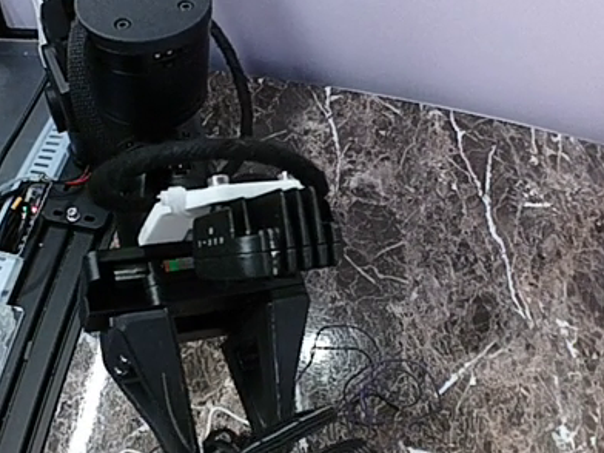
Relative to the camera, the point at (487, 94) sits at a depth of 69 centimeters.
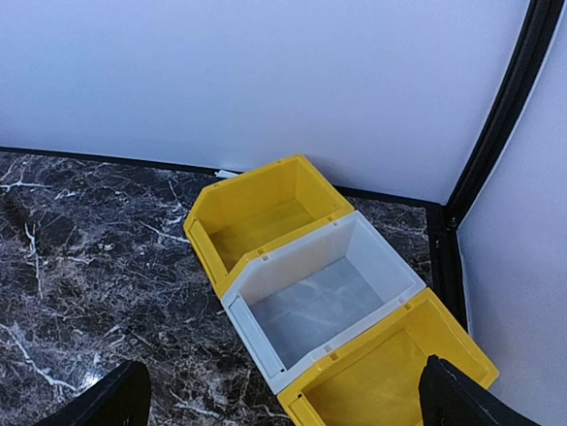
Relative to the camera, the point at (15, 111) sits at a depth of 53 centimeters.
